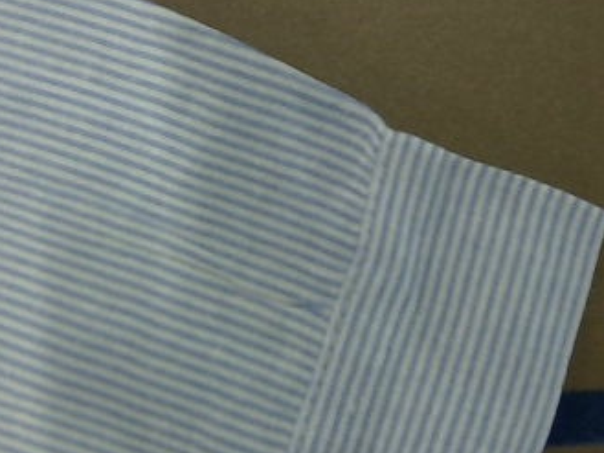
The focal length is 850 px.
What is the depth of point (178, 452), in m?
0.16
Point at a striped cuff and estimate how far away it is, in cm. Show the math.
Position in the image: (428, 411)
Edges: (321, 364), (548, 432)
Apparent size = √((548 - 321)² + (432 - 364)²) = 237 px
Actual size ≈ 4.3 cm
Distance from the camera = focal length × actual size / apparent size = 850 × 4.3 / 237 = 15.4 cm
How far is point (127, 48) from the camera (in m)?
0.17
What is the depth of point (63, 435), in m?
0.16
